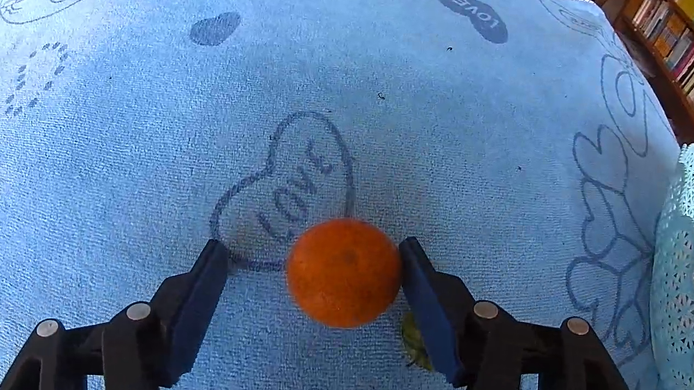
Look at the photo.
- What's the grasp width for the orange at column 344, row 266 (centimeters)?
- ~3.8 cm.
